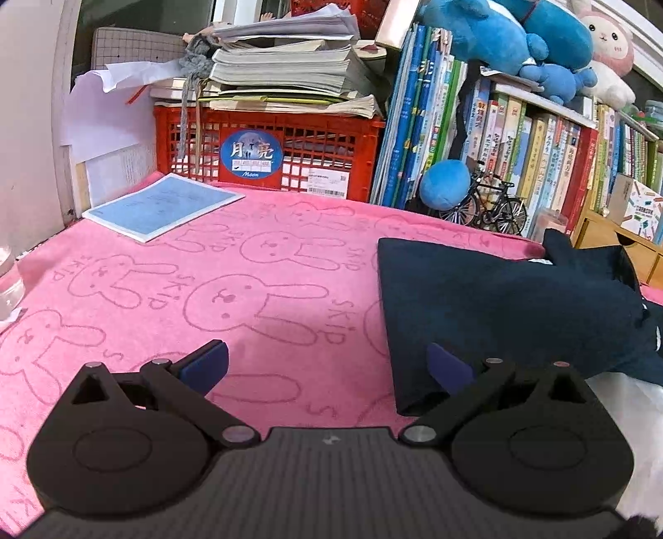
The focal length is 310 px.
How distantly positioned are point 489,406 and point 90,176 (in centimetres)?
47.0

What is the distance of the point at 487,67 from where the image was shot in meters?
0.339

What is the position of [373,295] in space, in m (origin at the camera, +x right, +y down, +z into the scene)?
(0.033, 0.021, 0.240)

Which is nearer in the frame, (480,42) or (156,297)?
(156,297)

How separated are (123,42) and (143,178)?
0.234 meters

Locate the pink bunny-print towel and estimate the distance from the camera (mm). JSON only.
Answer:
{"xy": [232, 290], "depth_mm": 222}

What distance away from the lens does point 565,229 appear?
392mm

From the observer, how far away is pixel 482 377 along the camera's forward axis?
8.0 centimetres

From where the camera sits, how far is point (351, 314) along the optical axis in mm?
216

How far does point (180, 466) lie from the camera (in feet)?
0.147

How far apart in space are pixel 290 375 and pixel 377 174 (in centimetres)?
31.8

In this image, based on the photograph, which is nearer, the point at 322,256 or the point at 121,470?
the point at 121,470

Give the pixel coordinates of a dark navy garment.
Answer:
[497, 307]

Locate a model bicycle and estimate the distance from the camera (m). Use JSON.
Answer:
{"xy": [493, 203], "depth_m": 0.425}

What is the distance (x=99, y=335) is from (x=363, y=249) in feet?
0.807

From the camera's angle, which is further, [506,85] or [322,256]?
[506,85]

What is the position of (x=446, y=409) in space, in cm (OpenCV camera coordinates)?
(2.9, 3.5, 6.8)

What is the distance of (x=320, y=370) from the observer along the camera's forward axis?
16.9 centimetres

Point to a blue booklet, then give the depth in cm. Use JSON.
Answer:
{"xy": [166, 205], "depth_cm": 35.3}

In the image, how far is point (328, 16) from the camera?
275 millimetres

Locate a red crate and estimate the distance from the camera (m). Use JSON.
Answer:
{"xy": [269, 154], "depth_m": 0.414}

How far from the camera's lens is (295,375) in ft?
0.538
